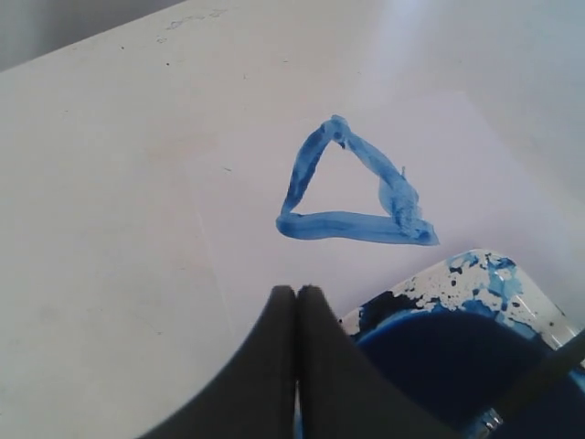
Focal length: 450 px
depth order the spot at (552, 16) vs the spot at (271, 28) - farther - The spot at (552, 16).
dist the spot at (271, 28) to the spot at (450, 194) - 0.255 m.
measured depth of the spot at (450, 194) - 0.380 m.
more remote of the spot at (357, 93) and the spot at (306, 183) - The spot at (357, 93).
